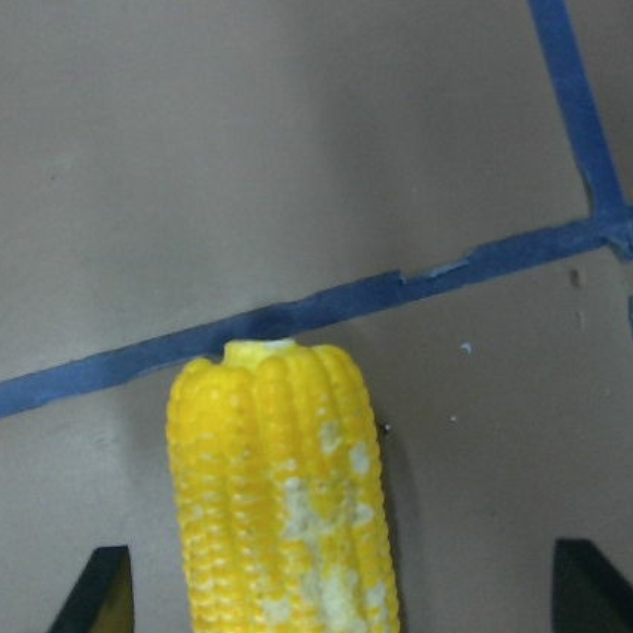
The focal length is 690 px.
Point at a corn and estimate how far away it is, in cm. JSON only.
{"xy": [271, 428], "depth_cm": 15.1}
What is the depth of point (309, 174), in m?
0.193
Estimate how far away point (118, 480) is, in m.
0.196
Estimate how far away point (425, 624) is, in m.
0.196
